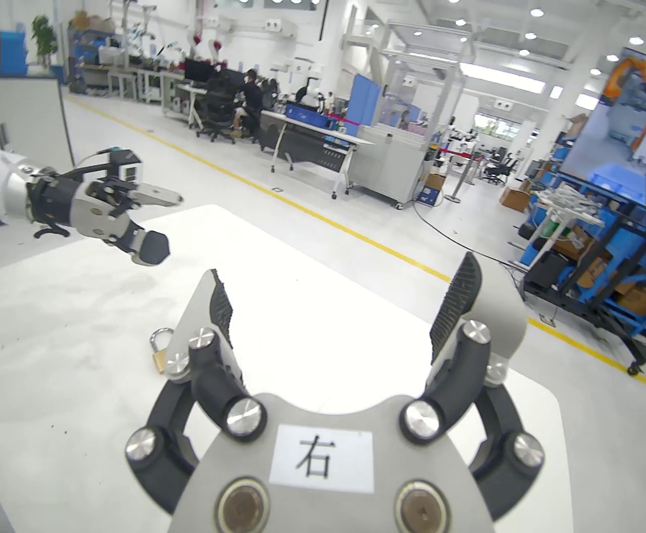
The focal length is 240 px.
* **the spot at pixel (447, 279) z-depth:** 200 cm
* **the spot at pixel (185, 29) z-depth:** 496 cm
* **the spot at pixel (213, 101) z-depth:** 386 cm
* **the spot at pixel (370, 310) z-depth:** 51 cm
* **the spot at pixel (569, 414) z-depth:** 113 cm
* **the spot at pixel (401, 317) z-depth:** 51 cm
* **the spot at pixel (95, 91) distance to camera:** 449 cm
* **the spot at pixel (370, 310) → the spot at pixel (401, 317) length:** 7 cm
